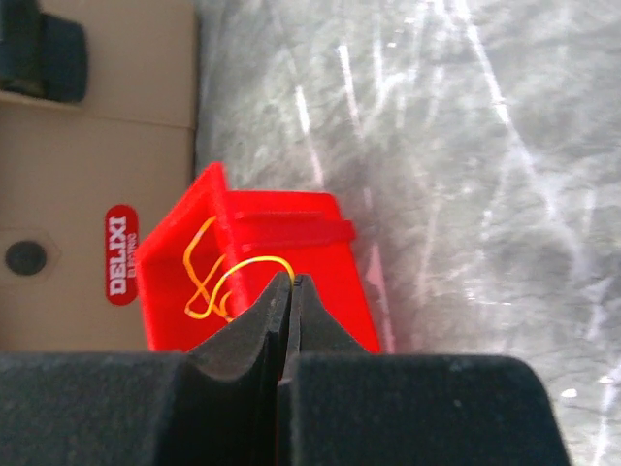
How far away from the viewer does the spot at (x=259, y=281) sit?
About 173 mm
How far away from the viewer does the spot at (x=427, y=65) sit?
About 188 mm
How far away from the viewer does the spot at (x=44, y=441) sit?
About 29 mm
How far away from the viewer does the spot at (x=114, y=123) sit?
About 306 mm
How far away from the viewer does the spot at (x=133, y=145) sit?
About 318 mm
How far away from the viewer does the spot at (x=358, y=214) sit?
About 224 mm
